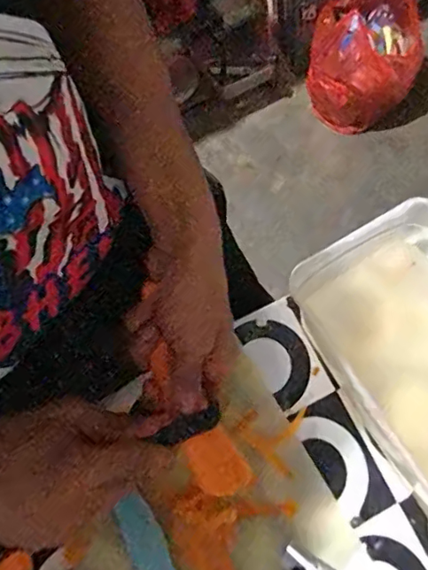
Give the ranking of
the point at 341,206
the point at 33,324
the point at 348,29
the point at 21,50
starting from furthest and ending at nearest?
the point at 341,206, the point at 348,29, the point at 33,324, the point at 21,50

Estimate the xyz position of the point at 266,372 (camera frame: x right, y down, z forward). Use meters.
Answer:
(0.051, 0.075, 0.488)

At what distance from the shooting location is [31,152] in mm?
290

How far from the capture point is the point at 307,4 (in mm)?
1365

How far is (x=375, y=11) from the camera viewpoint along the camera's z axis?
1.342 metres

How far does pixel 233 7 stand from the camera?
4.239 feet

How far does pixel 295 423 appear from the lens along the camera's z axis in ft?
1.539

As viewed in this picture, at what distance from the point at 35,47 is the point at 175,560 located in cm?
37.5

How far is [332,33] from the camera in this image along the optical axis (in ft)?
4.363

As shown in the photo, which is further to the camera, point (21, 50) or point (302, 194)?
point (302, 194)

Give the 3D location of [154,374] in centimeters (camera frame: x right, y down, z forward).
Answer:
(-3.7, 5.8, 37.4)

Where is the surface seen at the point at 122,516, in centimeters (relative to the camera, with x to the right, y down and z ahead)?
(-6.6, 17.5, 44.7)

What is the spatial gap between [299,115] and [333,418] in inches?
49.27

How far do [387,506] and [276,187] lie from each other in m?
1.168

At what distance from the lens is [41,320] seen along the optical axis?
37.2cm

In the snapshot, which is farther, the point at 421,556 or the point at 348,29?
the point at 348,29

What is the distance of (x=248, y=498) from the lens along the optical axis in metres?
0.442

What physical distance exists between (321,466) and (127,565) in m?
0.166

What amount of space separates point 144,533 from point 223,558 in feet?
0.209

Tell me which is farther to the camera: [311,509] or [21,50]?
[311,509]

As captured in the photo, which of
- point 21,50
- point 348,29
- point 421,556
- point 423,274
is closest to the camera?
point 21,50

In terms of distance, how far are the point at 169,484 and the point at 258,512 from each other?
0.073m

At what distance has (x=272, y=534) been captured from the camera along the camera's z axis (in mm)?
430
